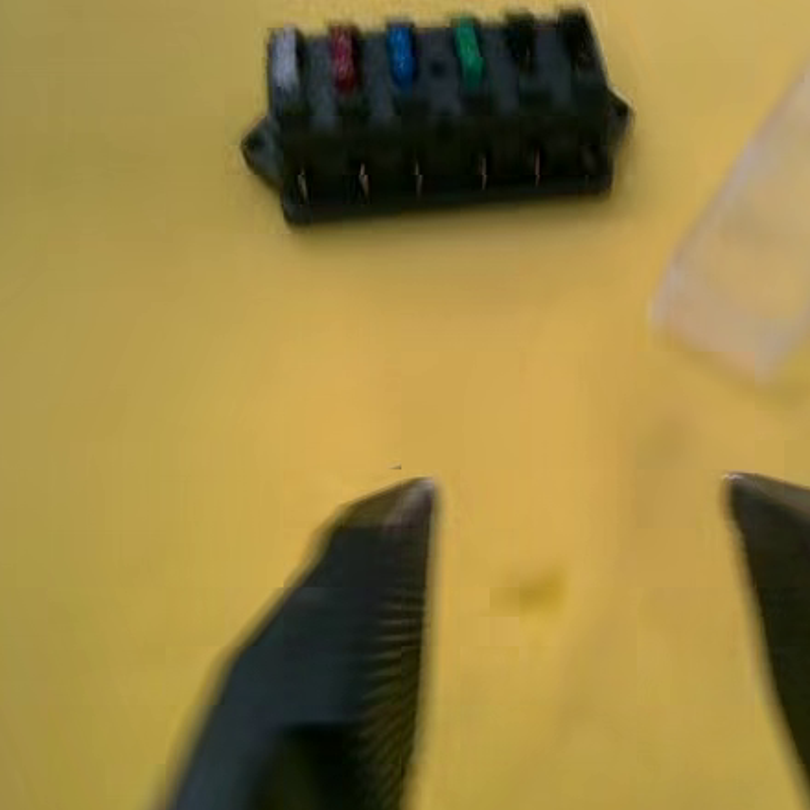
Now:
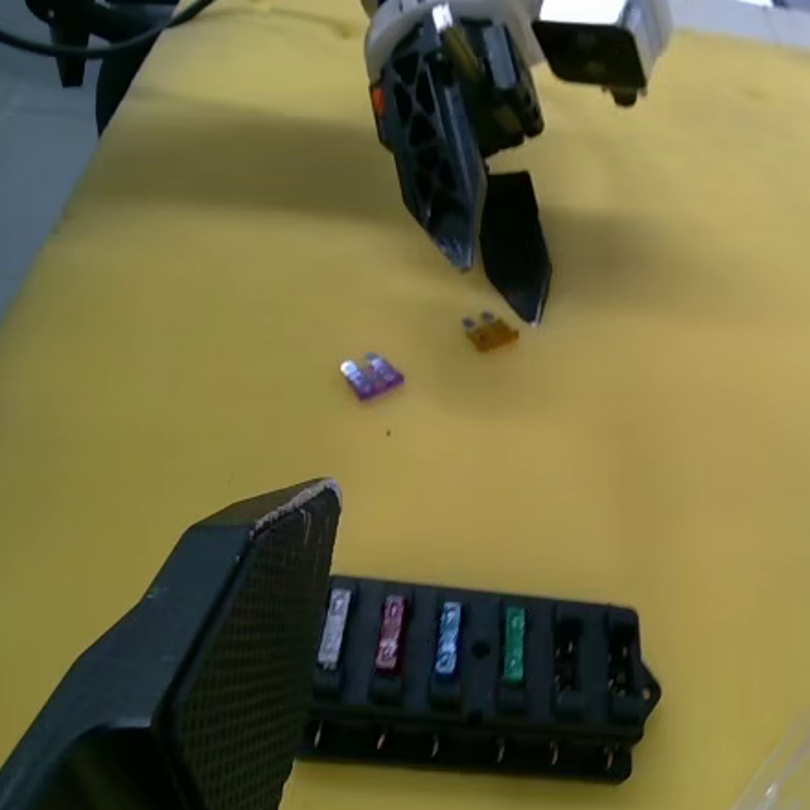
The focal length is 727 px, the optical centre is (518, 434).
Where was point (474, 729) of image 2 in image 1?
[447, 135]
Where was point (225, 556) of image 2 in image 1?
on the gripper
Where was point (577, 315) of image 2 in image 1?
out of view
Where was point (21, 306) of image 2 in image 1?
out of view
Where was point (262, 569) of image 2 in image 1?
on the gripper
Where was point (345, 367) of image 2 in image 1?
out of view
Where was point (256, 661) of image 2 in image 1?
on the gripper
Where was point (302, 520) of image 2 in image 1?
on the gripper
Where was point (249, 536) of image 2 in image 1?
on the gripper
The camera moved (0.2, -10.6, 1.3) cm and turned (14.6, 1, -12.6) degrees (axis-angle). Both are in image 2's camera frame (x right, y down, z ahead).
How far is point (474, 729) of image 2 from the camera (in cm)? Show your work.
Same point in image 1: (447, 135)
Lens distortion: small
Without the rotation = (447, 135) rotated by (-14.6, -1, 12.6) degrees = (483, 325)
Shift in y = 325 − 729 = -404 px
Pixels from centre = 325 − 434 = -109 px
Depth = (focal length × move down − pixels from centre × move ahead) / shift = (727 × (-10.6) − (-109) × 1.3) / (-404) = (-7706.2 − (-141.7)) / (-404) = -7564.5 / (-404) = 18.7 cm
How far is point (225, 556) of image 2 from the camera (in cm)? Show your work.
Same point in image 1: it moves with the camera, so can't triangulate
Depth ≈ 6.9 cm
